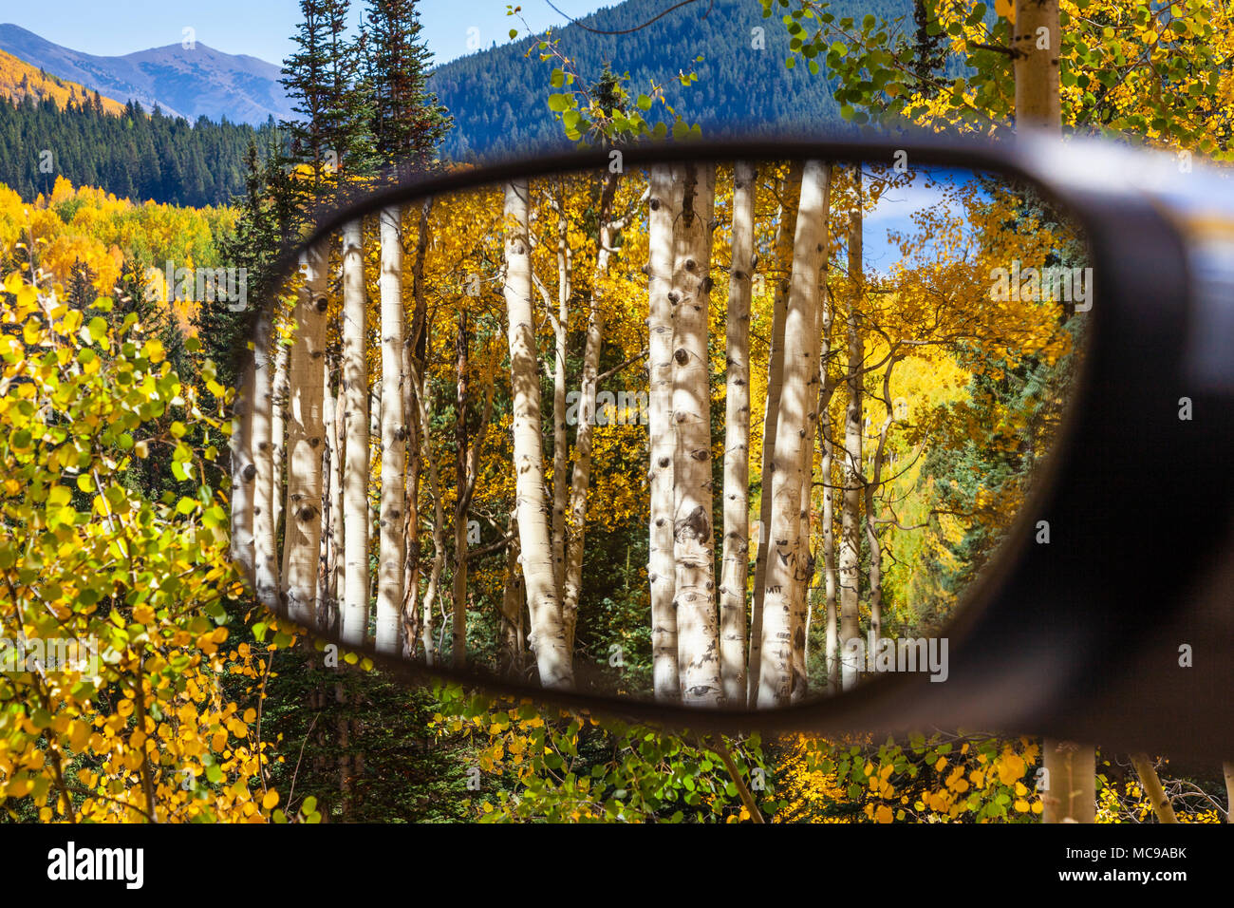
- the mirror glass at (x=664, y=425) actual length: 0.17 m
